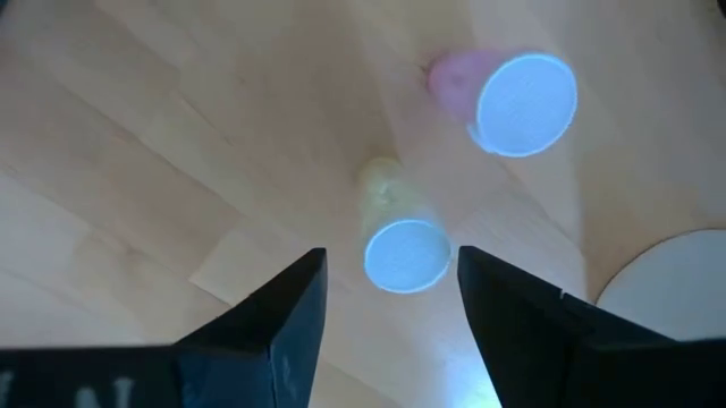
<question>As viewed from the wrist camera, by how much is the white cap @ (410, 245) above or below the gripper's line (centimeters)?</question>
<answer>up by 0.8</answer>
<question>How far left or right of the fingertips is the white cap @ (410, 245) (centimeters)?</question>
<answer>right by 0.3</answer>
